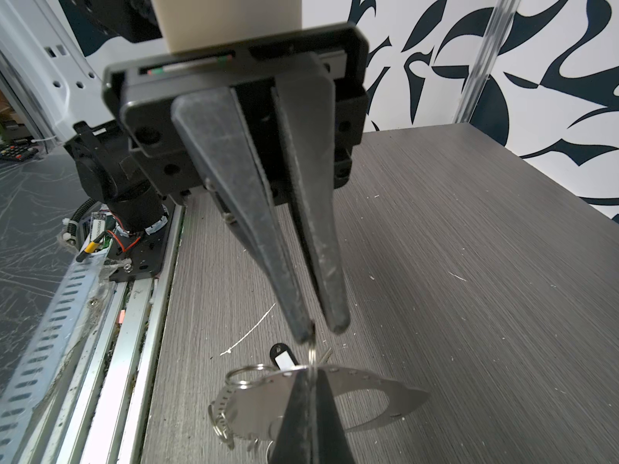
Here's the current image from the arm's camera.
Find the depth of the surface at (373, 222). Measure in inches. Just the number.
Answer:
16.8
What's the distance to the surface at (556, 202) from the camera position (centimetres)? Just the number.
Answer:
46.9
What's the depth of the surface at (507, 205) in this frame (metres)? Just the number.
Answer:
0.463
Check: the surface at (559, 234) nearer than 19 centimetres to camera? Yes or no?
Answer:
no
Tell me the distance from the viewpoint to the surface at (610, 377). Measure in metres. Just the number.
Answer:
0.261
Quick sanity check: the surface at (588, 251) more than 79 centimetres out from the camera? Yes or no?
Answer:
no
